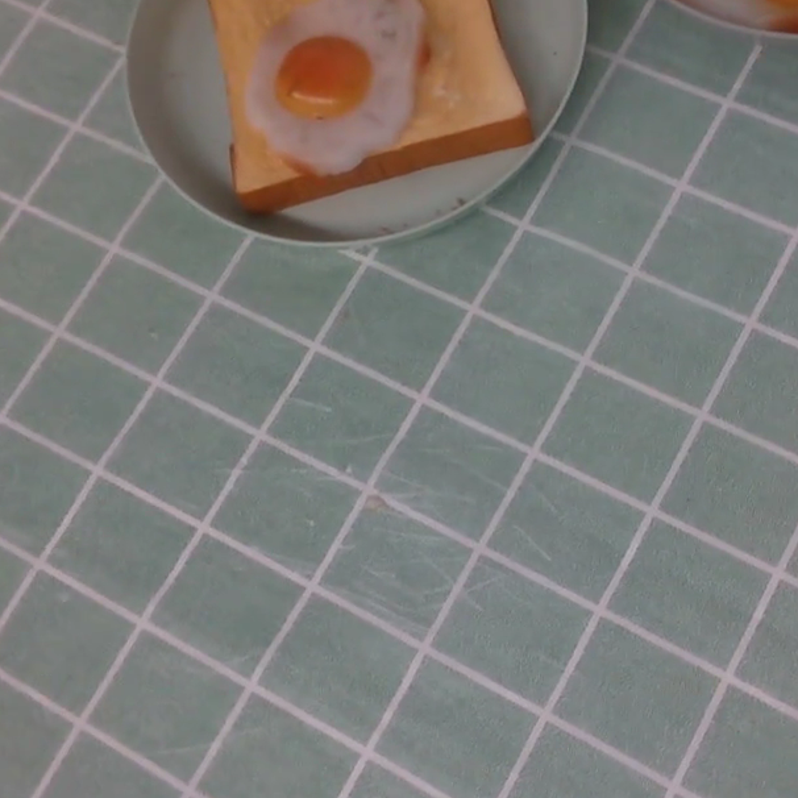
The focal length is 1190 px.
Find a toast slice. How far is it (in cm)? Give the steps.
Position in the image: (464, 70)
Edge pixels: (226, 86), (492, 15)
Span in pixels = sqrt((492 - 226)**2 + (86 - 15)**2) = 275 px
Real span ~ 10.9 cm
Depth = focal length * real span / span in pixels = 1190 * 10.9 / 275 = 47.2 cm
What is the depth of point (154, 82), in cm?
49.0
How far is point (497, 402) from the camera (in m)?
0.44
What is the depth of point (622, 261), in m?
0.45
